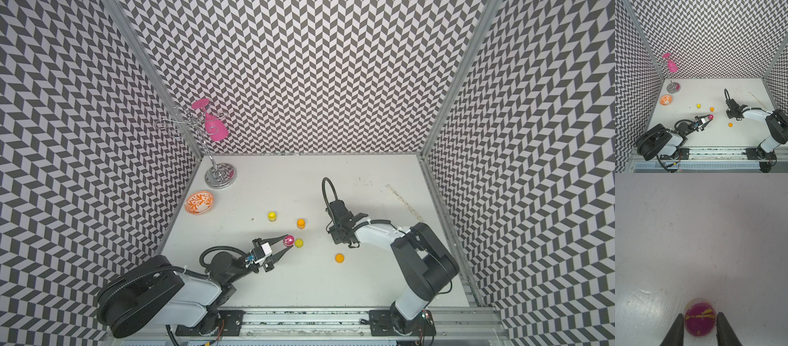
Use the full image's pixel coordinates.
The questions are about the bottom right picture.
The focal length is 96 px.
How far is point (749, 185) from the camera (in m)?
0.112
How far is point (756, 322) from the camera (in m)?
0.115
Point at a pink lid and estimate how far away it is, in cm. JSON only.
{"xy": [700, 321], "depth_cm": 8.3}
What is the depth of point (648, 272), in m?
0.099
